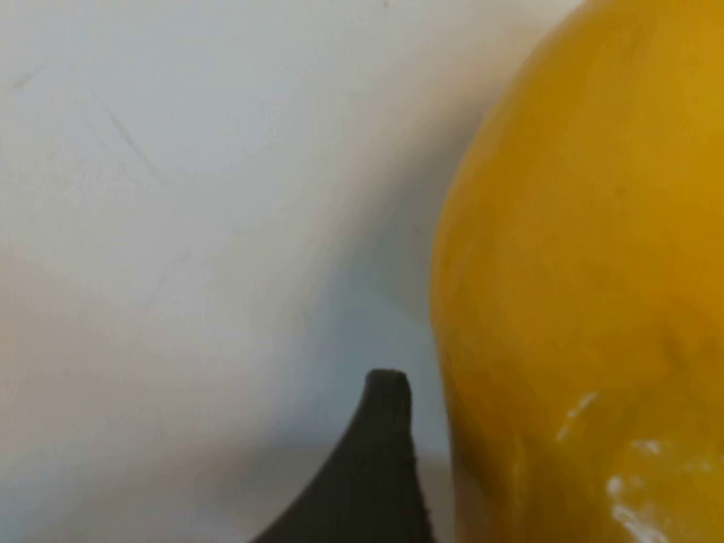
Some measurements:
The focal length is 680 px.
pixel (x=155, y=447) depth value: 151mm.
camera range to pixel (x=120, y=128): 131mm.
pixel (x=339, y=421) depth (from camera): 143mm.
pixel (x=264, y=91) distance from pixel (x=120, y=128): 29mm.
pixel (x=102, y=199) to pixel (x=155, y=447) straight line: 55mm.
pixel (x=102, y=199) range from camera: 136mm.
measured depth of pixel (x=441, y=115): 122mm.
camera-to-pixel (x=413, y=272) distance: 130mm.
